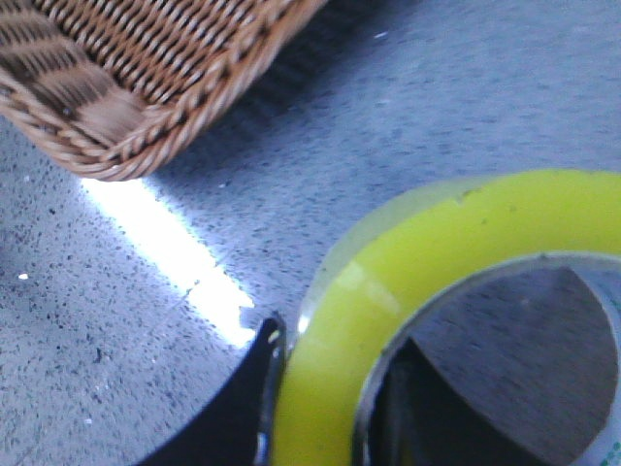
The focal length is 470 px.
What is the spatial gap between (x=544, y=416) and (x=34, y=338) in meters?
0.256

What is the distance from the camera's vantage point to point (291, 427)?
8.4cm

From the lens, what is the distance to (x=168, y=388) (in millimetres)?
239

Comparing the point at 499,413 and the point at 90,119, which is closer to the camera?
the point at 90,119

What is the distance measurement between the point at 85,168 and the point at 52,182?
86 mm

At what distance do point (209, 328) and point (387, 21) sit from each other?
7.36 inches

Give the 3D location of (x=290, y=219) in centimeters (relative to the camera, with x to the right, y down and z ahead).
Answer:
(-1.2, -0.2, 24.6)

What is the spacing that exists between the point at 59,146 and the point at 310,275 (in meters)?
0.126

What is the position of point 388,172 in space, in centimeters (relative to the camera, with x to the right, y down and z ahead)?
(3.9, -2.6, 24.7)

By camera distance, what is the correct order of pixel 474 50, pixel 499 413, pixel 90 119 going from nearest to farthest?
pixel 90 119
pixel 499 413
pixel 474 50

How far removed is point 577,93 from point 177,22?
21.2 centimetres

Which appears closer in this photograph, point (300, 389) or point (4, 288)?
point (300, 389)

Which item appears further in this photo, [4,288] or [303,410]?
[4,288]

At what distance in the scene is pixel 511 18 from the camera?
25.5 centimetres

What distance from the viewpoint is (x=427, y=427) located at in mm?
70

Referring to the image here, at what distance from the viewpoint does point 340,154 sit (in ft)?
0.817

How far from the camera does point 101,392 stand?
0.785 feet

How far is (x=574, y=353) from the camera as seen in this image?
0.235m

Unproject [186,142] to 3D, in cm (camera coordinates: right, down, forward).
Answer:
(-5.0, -3.2, 18.6)

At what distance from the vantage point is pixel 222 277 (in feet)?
0.803

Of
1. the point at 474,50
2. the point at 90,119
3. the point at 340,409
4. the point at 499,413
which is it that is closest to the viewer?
the point at 340,409

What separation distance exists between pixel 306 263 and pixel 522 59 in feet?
0.513

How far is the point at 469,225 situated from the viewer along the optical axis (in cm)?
8.3
